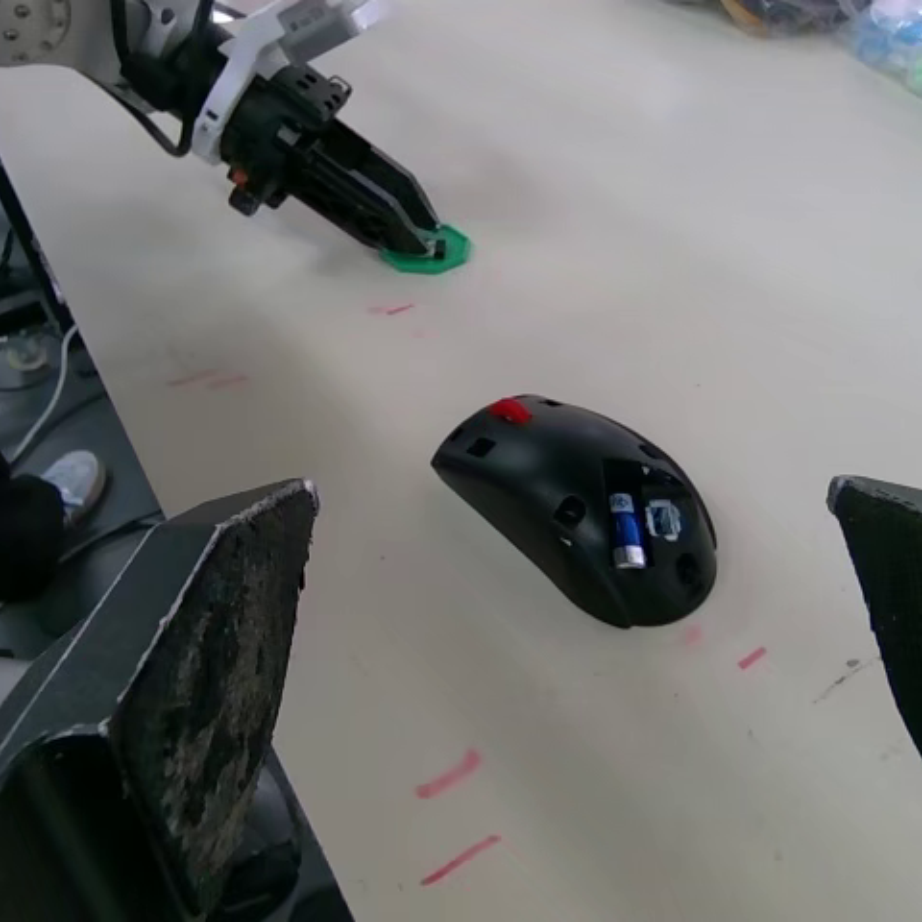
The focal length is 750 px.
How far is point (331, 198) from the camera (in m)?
0.355
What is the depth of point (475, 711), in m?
0.223
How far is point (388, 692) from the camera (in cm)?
22.6
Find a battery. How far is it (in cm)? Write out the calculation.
Pixel: (627, 533)
Opposite edges: (625, 493), (630, 568)
Span in pixels = sqrt((630 - 625)**2 + (568 - 493)**2) = 75 px
True span ~ 2.4 cm
Distance = focal length * true span / span in pixels = 750 * 2.4 / 75 = 24.0 cm
